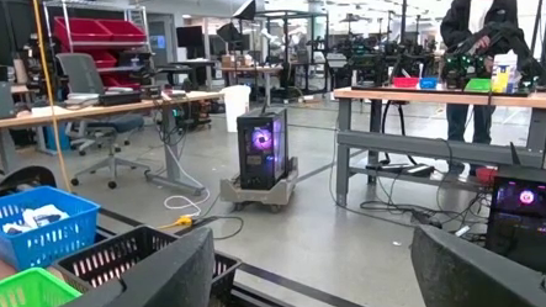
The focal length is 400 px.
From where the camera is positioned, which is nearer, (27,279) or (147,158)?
(27,279)

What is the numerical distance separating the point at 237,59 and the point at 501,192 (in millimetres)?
3653

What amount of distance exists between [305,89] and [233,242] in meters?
3.26

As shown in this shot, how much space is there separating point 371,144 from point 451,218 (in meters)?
0.63

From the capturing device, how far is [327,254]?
1931 mm

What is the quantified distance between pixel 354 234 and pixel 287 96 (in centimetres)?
295.5

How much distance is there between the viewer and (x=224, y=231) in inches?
88.64

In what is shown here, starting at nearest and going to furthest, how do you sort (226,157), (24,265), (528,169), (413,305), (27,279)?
(27,279), (24,265), (413,305), (528,169), (226,157)

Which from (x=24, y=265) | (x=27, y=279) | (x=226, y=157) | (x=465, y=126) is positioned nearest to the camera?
(x=27, y=279)

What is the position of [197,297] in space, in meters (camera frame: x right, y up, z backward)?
(-0.017, -0.033, -0.089)

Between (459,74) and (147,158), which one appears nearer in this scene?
(459,74)

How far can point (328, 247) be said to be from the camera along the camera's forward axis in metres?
2.00

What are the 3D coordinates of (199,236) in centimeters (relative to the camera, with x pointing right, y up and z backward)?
(-1.8, -2.0, -9.5)

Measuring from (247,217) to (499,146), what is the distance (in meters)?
1.47

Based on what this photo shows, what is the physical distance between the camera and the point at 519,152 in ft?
6.74

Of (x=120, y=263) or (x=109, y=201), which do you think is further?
(x=109, y=201)

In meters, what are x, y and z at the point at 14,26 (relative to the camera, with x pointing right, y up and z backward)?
(-2.354, 1.152, -3.656)

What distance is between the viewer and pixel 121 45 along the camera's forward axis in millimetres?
4050

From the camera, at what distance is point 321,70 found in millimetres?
5082

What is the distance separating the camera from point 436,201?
2515mm

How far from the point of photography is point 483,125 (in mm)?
2357

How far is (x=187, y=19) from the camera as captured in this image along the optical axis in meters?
4.90

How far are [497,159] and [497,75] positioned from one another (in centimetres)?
43.6
